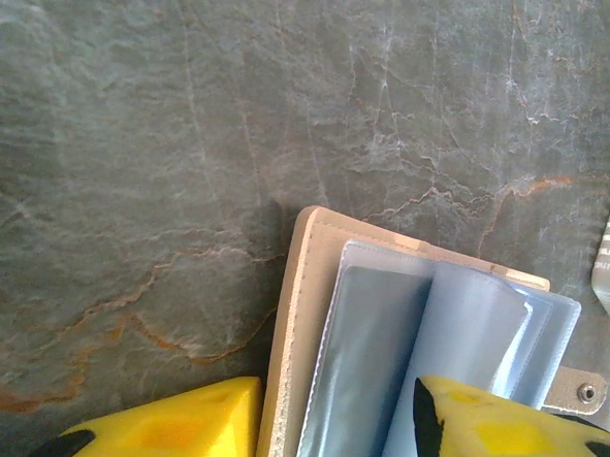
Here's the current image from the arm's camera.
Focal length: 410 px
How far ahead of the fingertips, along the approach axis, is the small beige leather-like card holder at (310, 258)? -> 1.0 centimetres or so.
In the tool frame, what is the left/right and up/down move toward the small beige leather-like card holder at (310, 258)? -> Shift 0.5 centimetres left and 3.1 centimetres up.
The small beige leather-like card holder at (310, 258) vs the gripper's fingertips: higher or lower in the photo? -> The small beige leather-like card holder at (310, 258) is higher in the photo.
